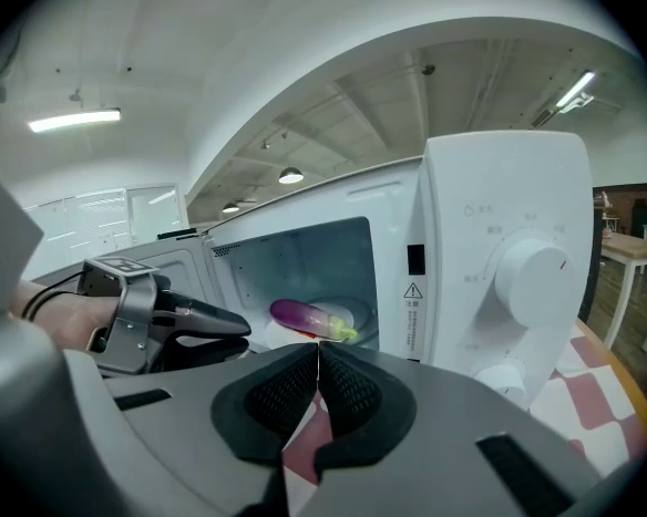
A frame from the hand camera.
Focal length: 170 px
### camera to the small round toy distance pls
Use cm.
Small round toy not found.

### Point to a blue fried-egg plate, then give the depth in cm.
Can't see any blue fried-egg plate.

### Where in the image do you see a plate, and how far from the camera (in cm)?
353,306, 34.8 cm

